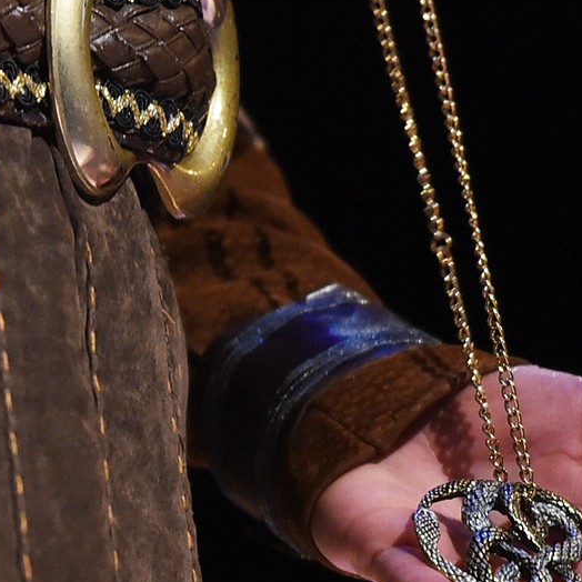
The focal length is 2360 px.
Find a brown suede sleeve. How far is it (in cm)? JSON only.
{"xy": [276, 277], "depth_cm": 80.5}
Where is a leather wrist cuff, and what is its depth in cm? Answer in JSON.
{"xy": [283, 391], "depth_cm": 77.1}
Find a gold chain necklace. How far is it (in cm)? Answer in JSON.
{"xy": [532, 514], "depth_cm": 70.0}
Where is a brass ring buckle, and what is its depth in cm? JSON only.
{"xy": [80, 78], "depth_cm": 62.8}
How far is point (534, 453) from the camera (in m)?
0.74
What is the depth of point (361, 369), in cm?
76.1
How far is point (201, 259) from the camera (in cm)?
81.8
